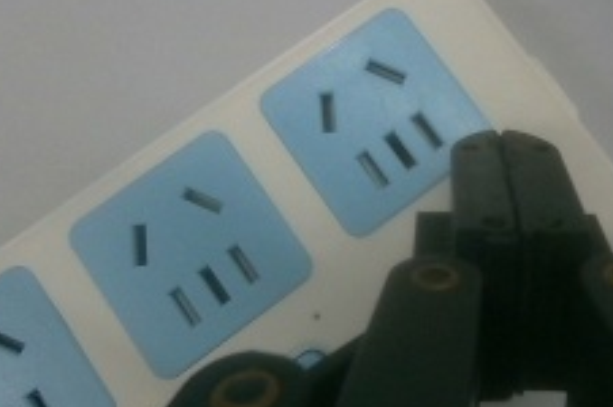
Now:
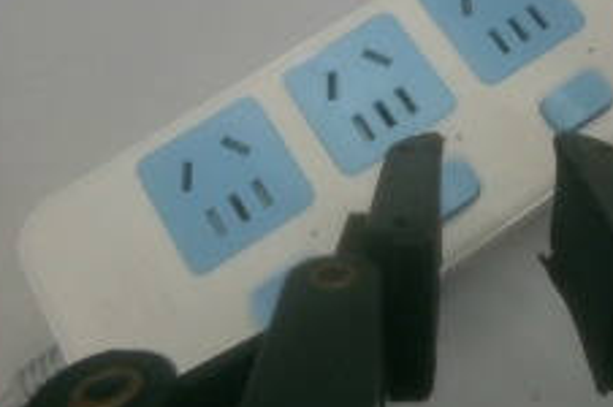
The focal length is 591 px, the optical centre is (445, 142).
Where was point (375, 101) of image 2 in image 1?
[201, 267]
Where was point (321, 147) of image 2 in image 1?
[125, 339]
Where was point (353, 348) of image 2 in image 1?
on the gripper
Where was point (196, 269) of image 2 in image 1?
out of view
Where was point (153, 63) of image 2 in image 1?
out of view
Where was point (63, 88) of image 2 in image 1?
out of view
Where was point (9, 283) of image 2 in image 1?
out of view
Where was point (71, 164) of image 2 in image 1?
out of view
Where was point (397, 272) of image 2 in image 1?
on the gripper
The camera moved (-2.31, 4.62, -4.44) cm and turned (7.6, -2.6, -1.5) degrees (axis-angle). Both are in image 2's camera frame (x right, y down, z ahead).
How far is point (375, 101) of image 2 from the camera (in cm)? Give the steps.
Match in image 1: (201, 267)
Lens distortion: small
Without the rotation = (201, 267) rotated by (-7.6, 2.6, 1.5) degrees = (219, 342)
Shift in y = 342 - 101 = 241 px
Pixels from centre = 342 - 142 = 200 px
Depth = (focal length × move down - pixels from centre × move ahead) / shift = (591 × 4.62 - 200 × (-4.44)) / 241 = (2730.42 - (-888)) / 241 = 3618.42 / 241 = 15.0 cm
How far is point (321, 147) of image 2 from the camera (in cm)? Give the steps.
Match in image 1: (125, 339)
Lens distortion: small
Without the rotation = (125, 339) rotated by (-7.6, 2.6, 1.5) degrees = (137, 416)
Shift in y = 416 - 147 = 269 px
Pixels from centre = 416 - 142 = 274 px
Depth = (focal length × move down - pixels from centre × move ahead) / shift = (591 × 4.62 - 274 × (-4.44)) / 269 = (2730.42 - (-1216.56)) / 269 = 3946.98 / 269 = 14.7 cm
